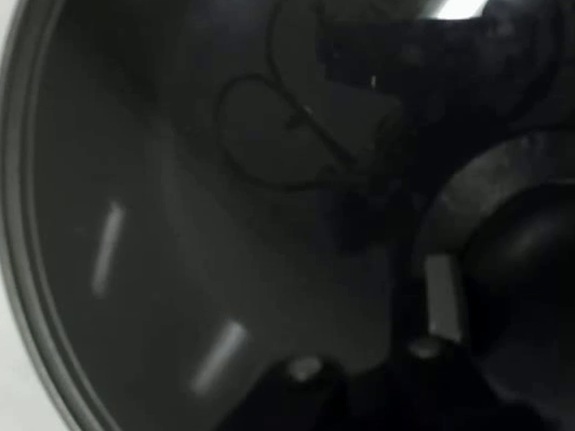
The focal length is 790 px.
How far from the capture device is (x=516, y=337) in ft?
0.491

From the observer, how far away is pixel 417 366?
0.120 metres

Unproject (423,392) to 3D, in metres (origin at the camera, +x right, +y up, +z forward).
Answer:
(0.020, -0.026, 0.113)

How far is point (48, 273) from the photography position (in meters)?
0.219

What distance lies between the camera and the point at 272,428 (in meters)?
0.107

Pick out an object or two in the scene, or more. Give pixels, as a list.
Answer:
- glass lid (301, 184)

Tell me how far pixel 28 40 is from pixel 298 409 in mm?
133

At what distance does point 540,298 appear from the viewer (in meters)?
0.147

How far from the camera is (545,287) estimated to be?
146 millimetres

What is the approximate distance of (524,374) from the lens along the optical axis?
0.496ft

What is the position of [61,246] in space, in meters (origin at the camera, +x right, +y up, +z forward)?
(-0.058, -0.008, 0.222)

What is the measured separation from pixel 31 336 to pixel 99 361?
0.75 inches

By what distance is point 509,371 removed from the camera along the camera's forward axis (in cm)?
15.1
